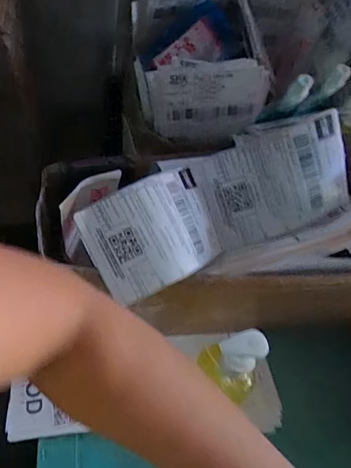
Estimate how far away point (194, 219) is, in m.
0.380
